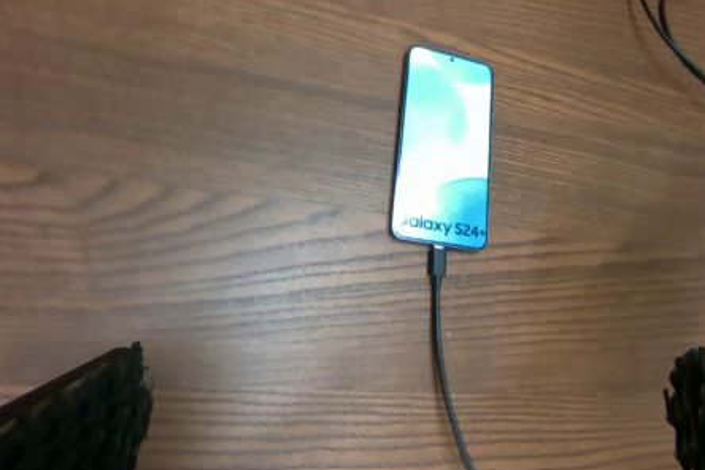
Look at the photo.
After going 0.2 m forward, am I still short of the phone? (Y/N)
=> Y
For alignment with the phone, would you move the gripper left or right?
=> right
